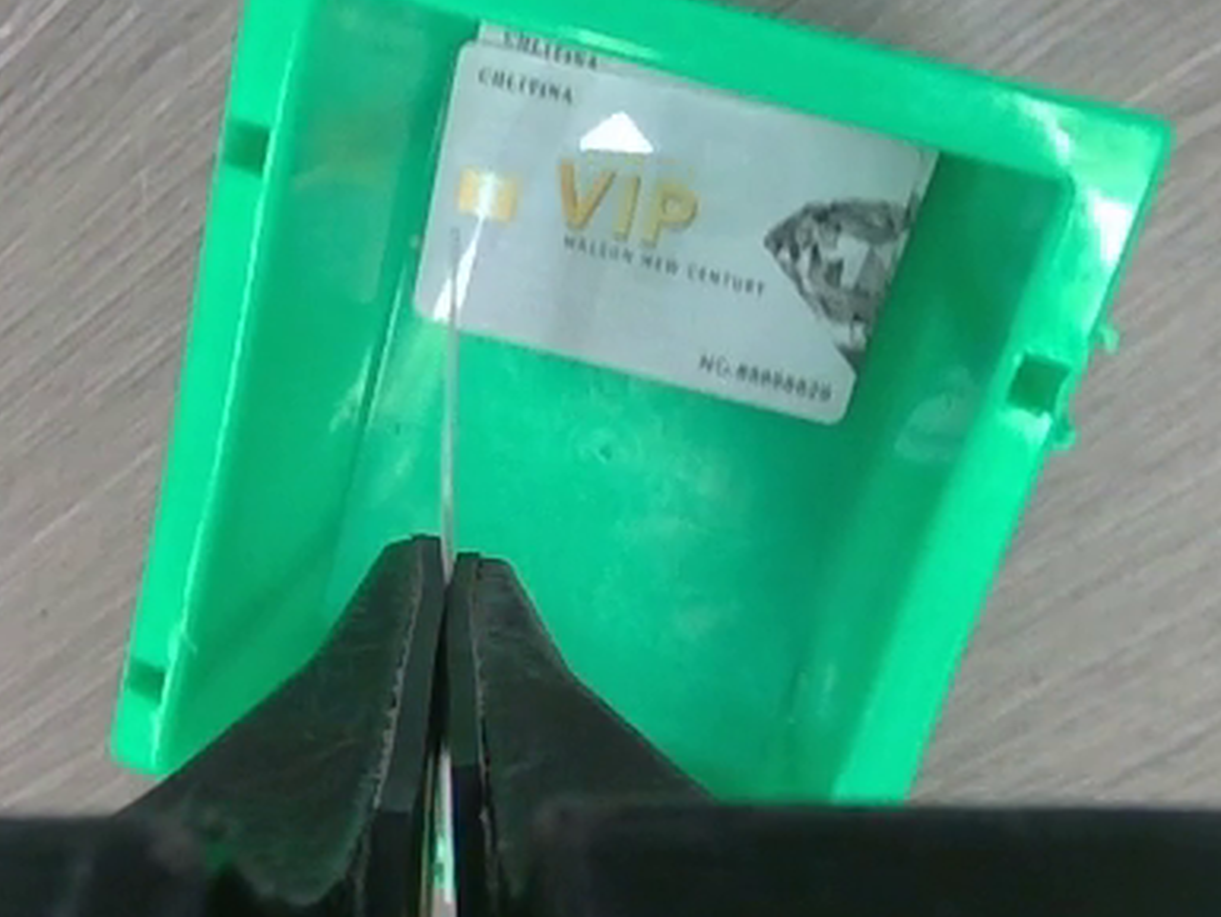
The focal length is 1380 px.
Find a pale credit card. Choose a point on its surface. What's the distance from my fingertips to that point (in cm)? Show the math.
Where the fingertips would meet: at (439, 580), depth ≈ 14.9 cm
Pale credit card: at (670, 220), depth ≈ 25.5 cm
Forward = object depth - fingertip depth = 25.5 - 14.9 = 10.6 cm
Right of the fingertips ≈ 4.1 cm
Down from the fingertips ≈ -5.5 cm
Total distance = sqrt(forward^2 + right^2 + down^2) = sqrt(10.6^2 + 4.1^2 + (-5.5)^2) = 12.6 cm
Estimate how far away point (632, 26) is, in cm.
17.7
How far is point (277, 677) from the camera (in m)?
0.274
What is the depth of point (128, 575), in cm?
31.2
